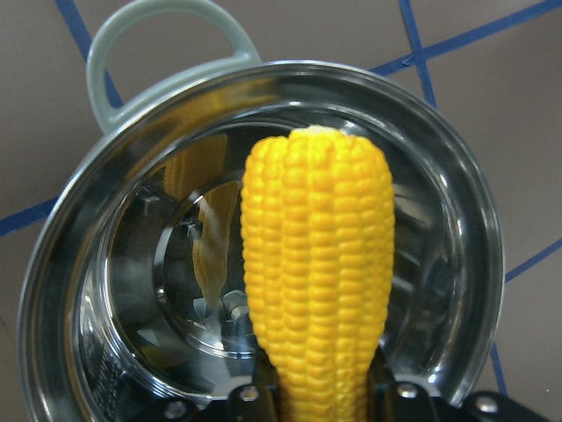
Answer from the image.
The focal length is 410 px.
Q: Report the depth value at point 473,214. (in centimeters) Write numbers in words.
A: twenty-two centimetres
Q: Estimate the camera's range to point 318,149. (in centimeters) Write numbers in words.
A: eleven centimetres
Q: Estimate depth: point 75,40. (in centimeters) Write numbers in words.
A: twenty-six centimetres
